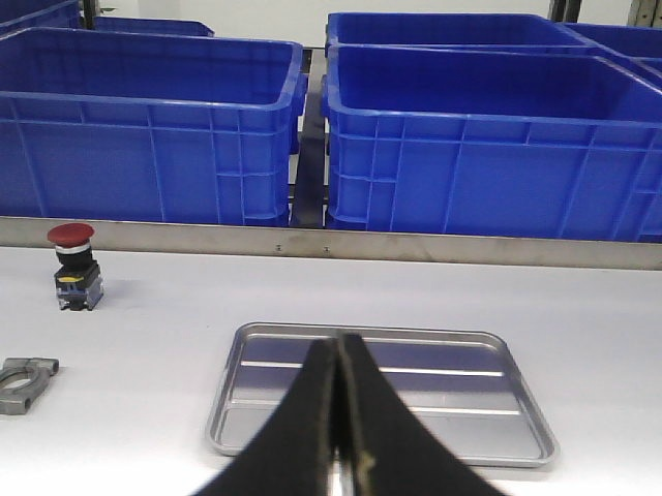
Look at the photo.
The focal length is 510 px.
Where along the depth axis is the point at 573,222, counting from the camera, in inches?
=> 23.5
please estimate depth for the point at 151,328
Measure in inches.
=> 18.4
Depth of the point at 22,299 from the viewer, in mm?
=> 502
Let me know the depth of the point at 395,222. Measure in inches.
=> 23.9
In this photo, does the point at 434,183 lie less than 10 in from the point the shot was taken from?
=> no
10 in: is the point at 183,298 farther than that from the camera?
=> yes
